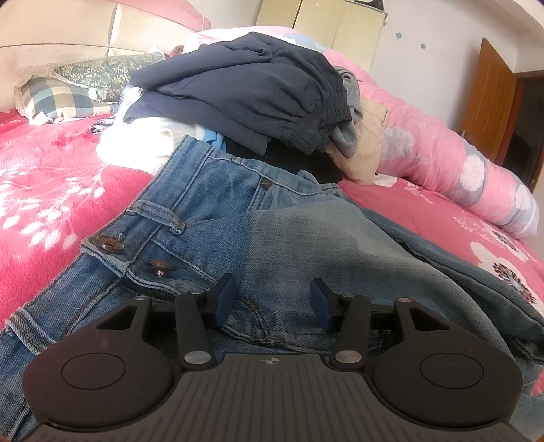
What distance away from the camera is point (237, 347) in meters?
0.119

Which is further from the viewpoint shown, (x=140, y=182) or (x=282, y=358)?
(x=140, y=182)

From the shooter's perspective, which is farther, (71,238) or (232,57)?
(232,57)

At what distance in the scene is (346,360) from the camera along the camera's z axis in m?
0.062

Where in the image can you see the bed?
(51, 204)

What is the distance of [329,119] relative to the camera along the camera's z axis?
0.340m

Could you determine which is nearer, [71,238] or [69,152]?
[71,238]

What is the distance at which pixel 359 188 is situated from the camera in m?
0.515

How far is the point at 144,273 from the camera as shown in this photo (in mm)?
136

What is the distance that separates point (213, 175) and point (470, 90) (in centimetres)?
275.0

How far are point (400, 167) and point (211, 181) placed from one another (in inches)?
24.00

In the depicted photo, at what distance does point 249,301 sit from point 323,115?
11.00 inches

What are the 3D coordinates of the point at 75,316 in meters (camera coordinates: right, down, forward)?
(-0.104, 0.049, 0.098)

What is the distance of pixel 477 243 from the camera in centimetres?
44.6

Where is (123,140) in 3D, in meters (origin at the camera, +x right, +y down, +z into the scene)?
(-0.180, -0.100, 0.258)

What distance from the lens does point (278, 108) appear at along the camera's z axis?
27.5 centimetres

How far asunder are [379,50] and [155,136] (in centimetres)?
263.1

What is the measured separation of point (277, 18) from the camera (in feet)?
5.502
